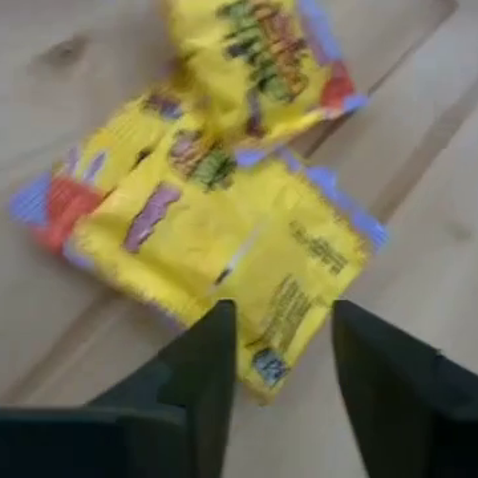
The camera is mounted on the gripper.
forward distance from the jaw tips along the gripper's axis to the crinkly yellow packet at <259, 51> (cm): 6.9
the crinkly yellow packet at <259, 51> sideways correction (cm; positive means right): -0.6
the crinkly yellow packet at <259, 51> height off gripper centerline, wrist view (cm; count up as positive): 6.7
